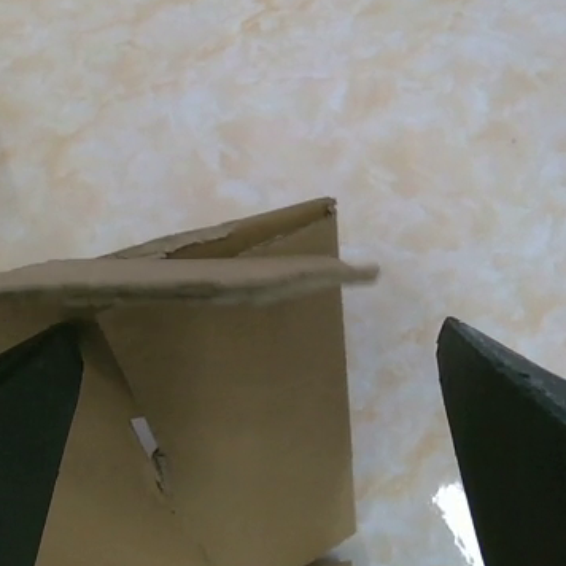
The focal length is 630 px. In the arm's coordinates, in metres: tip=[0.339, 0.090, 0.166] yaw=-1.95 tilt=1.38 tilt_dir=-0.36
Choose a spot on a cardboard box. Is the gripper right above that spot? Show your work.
Cardboard box: at (207, 485)
Where the gripper would land: (266, 357)
Gap right in the image ≈ -0.022 m
Gap up in the image ≈ -0.025 m
Image right, in the arm's axes = (cos(yaw), sin(yaw)) = (cos(-1.95), sin(-1.95)) = (-0.370, -0.929)
Image up, in the arm's axes = (-sin(yaw), cos(yaw)) = (0.929, -0.370)
Move = gap right * image right + gap up * image up = -0.022 * (-0.370, -0.929) + (-0.025) * (0.929, -0.370) = (-0.015, 0.030) m
Goal = tip + move = (0.339, 0.090) + (-0.015, 0.030) = (0.324, 0.120) m
Length of the move = sqrt((-0.015)^2 + 0.030^2) = 0.034 m
Lined up (within 0.02 m)? 0.034 >= 0.02, so no
